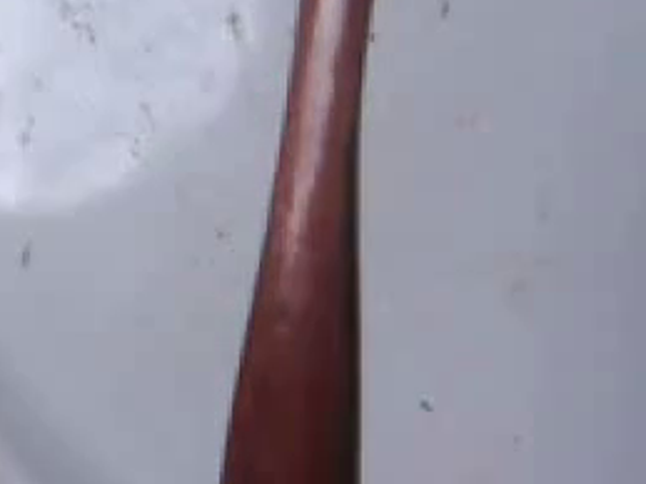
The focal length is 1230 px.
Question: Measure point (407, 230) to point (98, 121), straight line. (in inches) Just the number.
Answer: 2.8

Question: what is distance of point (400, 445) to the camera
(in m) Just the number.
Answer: 0.235

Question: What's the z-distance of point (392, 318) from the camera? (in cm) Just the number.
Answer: 24.2

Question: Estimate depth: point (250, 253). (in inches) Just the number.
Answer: 9.9

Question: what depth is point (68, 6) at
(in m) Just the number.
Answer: 0.271

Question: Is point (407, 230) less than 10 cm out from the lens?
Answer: No

